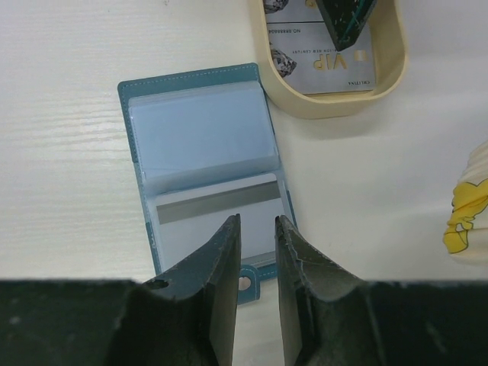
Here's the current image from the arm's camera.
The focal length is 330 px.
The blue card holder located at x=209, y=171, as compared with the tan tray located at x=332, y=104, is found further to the left in the image.
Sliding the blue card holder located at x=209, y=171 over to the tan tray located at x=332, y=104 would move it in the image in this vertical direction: up.
